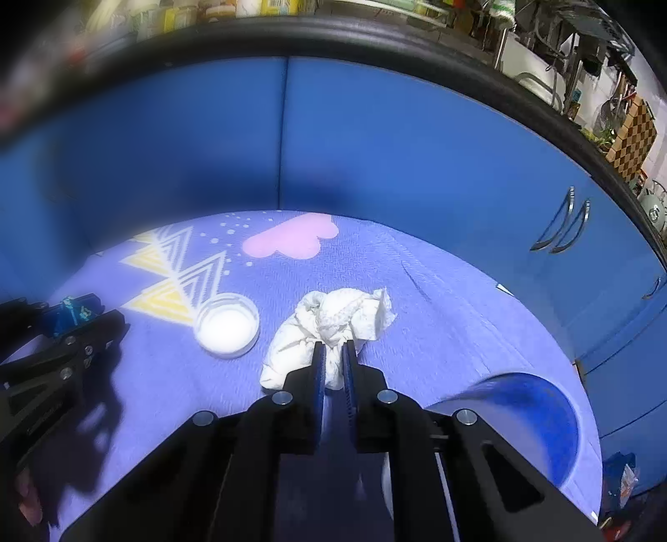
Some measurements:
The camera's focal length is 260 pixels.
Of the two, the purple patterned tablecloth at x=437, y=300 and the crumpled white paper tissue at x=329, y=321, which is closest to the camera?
The crumpled white paper tissue

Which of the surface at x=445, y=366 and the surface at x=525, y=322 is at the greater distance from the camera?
The surface at x=525, y=322

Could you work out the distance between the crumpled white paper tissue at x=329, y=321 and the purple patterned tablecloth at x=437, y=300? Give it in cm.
About 10.5 cm

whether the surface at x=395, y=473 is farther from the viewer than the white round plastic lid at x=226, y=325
No

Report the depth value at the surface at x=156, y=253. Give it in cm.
About 17.4 cm

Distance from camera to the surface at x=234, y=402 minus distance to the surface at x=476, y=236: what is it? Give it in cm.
About -15.3 cm

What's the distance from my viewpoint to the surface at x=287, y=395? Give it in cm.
About 7.9 cm

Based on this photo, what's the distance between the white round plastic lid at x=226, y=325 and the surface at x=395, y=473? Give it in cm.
About 12.4 cm

